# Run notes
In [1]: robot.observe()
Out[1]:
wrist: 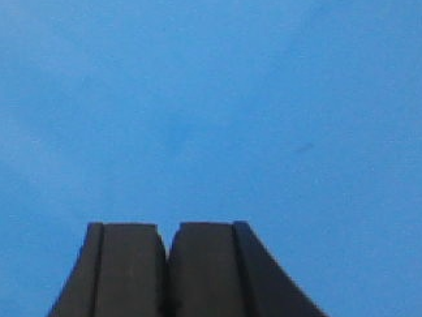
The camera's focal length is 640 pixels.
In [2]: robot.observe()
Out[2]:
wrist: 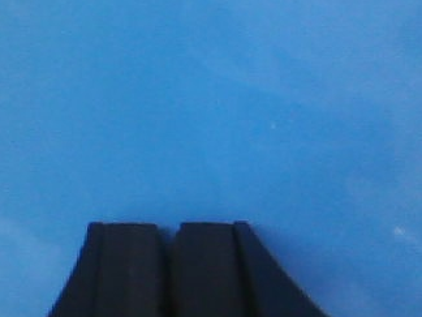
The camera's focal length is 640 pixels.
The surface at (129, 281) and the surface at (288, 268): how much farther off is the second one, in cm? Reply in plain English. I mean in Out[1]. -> Approximately 15.6 centimeters.
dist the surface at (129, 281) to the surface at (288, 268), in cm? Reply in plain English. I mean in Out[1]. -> Best guess: 16.3 centimeters.
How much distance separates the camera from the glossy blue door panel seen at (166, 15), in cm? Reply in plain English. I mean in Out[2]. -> I'd estimate 11.1 centimeters.
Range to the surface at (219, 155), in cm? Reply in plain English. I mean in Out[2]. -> That's 11.6 centimeters.
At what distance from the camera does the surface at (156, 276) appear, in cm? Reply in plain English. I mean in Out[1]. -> About 9.6 centimeters.
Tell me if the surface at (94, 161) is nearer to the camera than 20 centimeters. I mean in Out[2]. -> Yes
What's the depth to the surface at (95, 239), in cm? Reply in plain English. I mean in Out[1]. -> It's 10.7 centimeters away.
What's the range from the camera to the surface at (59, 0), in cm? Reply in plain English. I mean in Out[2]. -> 11.0 centimeters, roughly.
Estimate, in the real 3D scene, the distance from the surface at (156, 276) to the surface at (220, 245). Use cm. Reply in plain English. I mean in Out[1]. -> It's about 1.4 centimeters.
